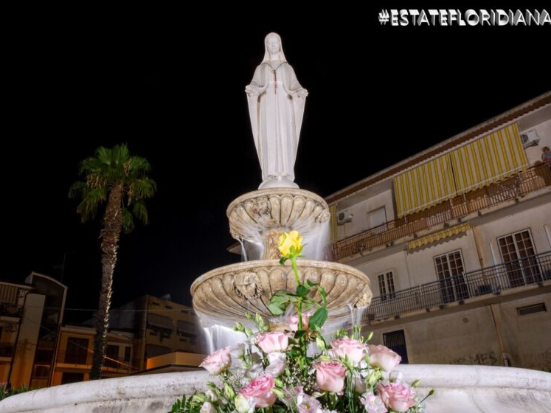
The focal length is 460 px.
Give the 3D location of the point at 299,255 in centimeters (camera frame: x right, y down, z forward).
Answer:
(8, 17, 160)

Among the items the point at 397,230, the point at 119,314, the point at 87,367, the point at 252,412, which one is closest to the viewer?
the point at 252,412

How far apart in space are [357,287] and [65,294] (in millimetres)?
35919

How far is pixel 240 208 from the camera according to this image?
5731 mm

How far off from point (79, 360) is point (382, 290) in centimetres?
2402

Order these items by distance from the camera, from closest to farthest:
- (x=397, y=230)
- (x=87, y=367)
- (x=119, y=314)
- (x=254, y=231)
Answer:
(x=254, y=231)
(x=397, y=230)
(x=87, y=367)
(x=119, y=314)

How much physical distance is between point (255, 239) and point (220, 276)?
1596 mm

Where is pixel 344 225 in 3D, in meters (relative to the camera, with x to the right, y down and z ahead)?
(4.15, 1.12, 27.13)

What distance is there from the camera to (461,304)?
18636mm

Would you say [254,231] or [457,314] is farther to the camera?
[457,314]

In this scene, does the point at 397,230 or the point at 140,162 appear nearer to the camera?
the point at 140,162

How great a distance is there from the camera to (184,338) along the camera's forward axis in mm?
45666

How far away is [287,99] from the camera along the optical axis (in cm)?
702

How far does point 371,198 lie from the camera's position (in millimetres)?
26204

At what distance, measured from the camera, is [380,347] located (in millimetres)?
1469

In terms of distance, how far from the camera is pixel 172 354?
3523cm

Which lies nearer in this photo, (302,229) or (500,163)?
(302,229)

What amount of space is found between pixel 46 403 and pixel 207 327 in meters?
3.65

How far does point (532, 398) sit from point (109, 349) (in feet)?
127

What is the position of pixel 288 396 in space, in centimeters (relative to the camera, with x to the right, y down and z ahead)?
(4, 57, 135)

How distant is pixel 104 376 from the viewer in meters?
33.0

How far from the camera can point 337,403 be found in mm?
1475

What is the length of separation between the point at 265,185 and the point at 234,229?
768 millimetres
